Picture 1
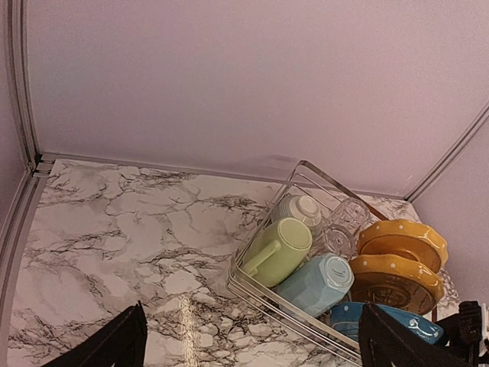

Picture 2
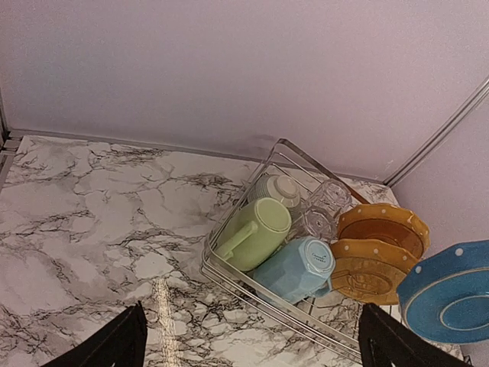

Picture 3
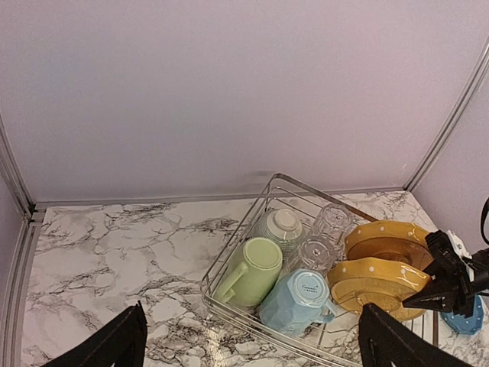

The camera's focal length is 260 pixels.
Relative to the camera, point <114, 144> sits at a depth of 44.5 cm.
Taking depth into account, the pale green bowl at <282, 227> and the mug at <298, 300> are 17.7 cm apart.
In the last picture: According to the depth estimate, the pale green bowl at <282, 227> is 46.6 cm from the camera.
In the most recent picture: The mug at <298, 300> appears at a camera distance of 30.3 cm.
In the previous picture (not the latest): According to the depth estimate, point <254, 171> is 57.7 cm from the camera.
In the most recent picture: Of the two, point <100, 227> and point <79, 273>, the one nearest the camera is point <79, 273>.
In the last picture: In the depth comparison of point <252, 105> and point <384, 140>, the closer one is point <252, 105>.
